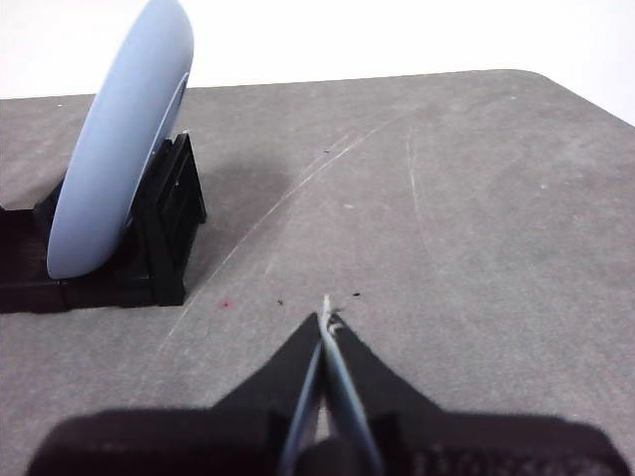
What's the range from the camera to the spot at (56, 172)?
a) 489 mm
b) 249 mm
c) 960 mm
a
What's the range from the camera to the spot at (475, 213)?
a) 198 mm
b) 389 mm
b
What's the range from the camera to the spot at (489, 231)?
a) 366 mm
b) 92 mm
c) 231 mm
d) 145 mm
a
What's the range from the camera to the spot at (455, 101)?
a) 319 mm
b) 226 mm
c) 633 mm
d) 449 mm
c
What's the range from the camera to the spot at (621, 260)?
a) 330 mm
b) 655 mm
a
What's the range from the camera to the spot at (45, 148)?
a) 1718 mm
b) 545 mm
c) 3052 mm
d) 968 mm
b
